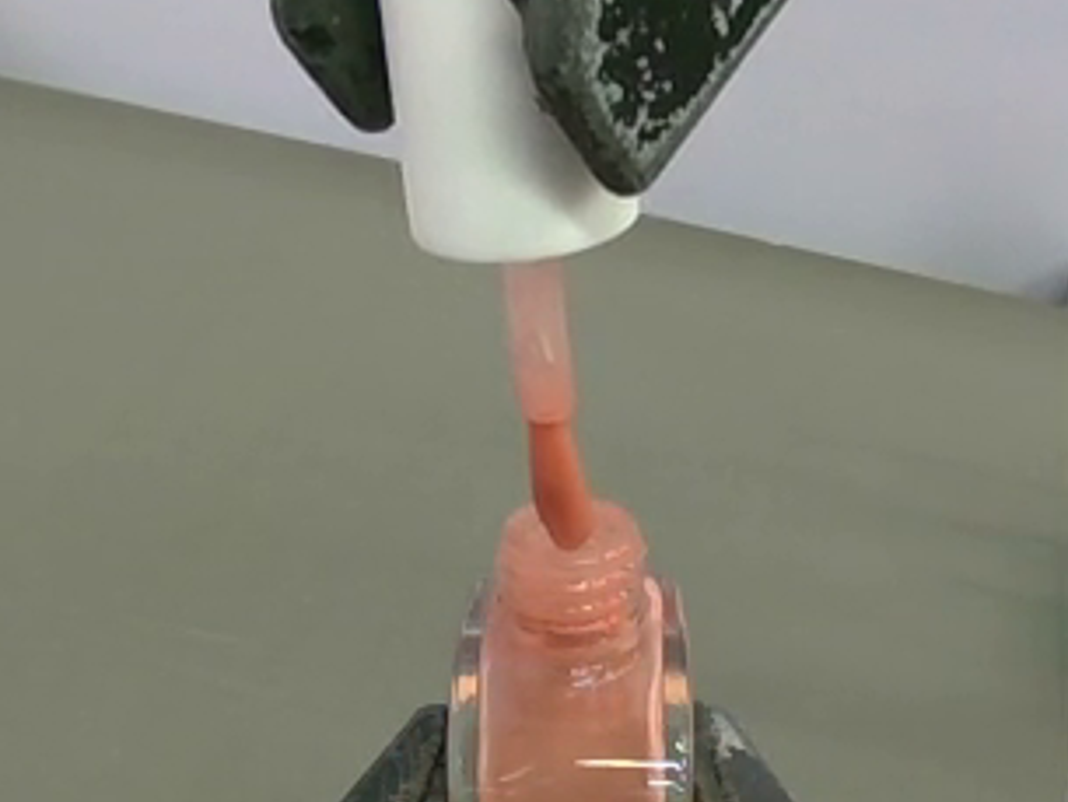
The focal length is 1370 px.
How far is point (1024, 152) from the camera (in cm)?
75.7
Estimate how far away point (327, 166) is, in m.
0.81
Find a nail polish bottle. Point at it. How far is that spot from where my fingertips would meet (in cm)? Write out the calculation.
Where the fingertips would meet: at (576, 742), depth ≈ 14.9 cm
Nail polish bottle: at (569, 705), depth ≈ 11.3 cm
Ahead = object depth - fingertip depth = 11.3 - 14.9 = -3.6 cm
Right of the fingertips ≈ -0.1 cm
Down from the fingertips ≈ -0.8 cm
Distance = sqrt(ahead^2 + right^2 + down^2) = sqrt((-3.6)^2 + (-0.1)^2 + (-0.8)^2) = 3.7 cm
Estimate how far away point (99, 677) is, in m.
0.51
